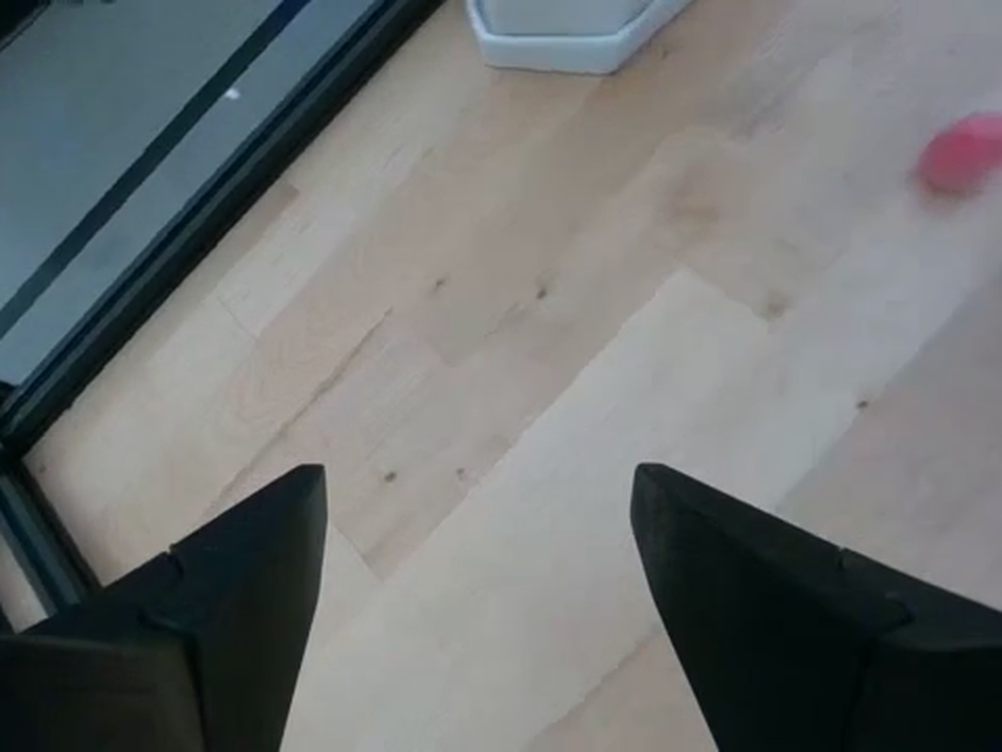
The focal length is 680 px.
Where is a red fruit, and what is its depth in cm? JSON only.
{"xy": [971, 149], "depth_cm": 26.1}
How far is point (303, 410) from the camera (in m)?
0.341
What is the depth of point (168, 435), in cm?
36.3
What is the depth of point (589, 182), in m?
0.328
